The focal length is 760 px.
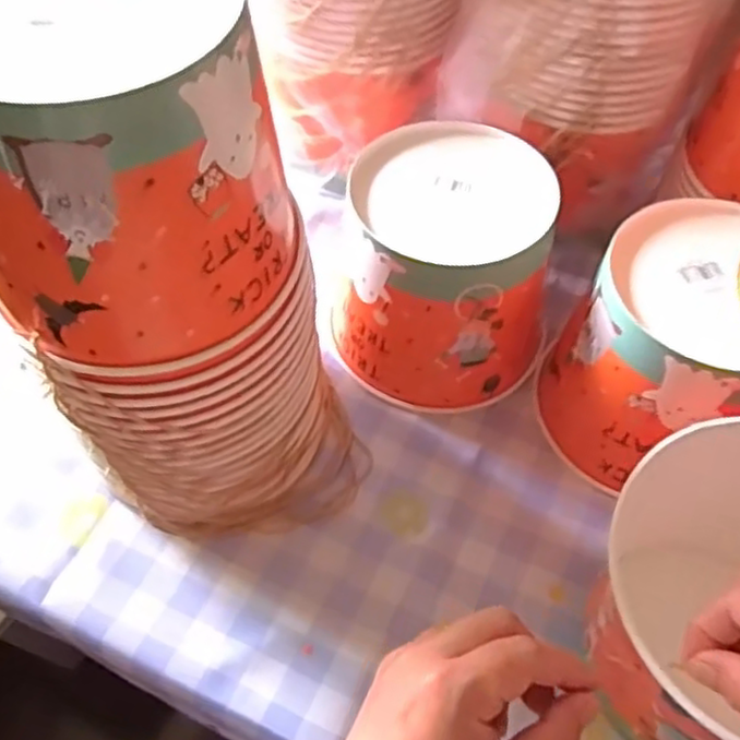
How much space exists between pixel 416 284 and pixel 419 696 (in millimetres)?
244

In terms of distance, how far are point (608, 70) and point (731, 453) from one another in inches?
9.73

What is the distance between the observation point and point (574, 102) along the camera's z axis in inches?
19.75

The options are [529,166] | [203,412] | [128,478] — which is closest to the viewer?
[203,412]

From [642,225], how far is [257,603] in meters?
0.331

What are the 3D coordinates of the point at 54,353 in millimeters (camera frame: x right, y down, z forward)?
(-146, -8, 352)

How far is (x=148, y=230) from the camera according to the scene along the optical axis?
0.999 ft

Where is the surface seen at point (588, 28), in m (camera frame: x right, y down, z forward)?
(0.130, -0.202, 0.459)

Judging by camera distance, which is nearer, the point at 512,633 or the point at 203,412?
the point at 512,633

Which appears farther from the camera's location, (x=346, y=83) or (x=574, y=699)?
(x=346, y=83)

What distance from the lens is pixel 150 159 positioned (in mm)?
285

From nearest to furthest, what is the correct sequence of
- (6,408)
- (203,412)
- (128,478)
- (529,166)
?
(203,412), (128,478), (529,166), (6,408)

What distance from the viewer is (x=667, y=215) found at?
47.1 centimetres

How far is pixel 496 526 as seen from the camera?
49.7cm

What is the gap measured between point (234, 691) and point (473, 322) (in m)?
0.264

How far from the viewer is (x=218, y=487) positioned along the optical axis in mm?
462

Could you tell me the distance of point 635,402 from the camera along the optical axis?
44.9cm

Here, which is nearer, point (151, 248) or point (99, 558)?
point (151, 248)

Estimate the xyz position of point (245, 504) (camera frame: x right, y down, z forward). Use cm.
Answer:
(-8.0, 8.7, 48.6)

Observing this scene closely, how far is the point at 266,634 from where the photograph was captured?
457 mm

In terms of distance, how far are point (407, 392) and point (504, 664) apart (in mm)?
258

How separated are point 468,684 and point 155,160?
0.762 ft

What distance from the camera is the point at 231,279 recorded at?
1.137 ft
